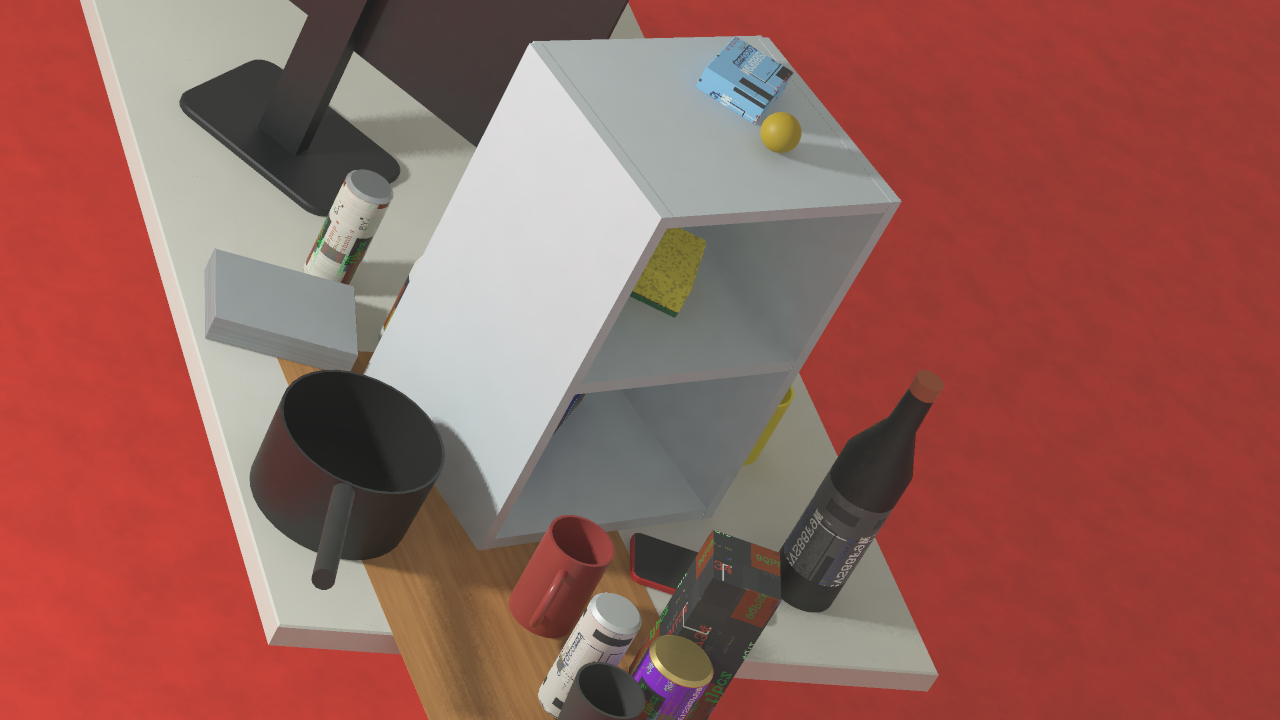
What's the distance from my viewpoint to the can at pixel (591, 645)? No need to be exact.
=> 3.2 meters
What's the camera's distance to the ball at pixel (781, 132)? No need to be exact.
=> 3.3 meters
Depth estimate for pixel (814, 370), please. No need to be exact.
=> 5.1 meters
Depth reading at the box at pixel (721, 608)? No need to be exact.
=> 3.3 meters
Straight-line distance, the box at pixel (721, 608) to pixel (814, 370)? No need to be exact.
=> 1.8 meters
How much extra distance from the camera does pixel (436, 201) have compared with pixel (556, 550)? No need to be exact.
=> 0.5 meters
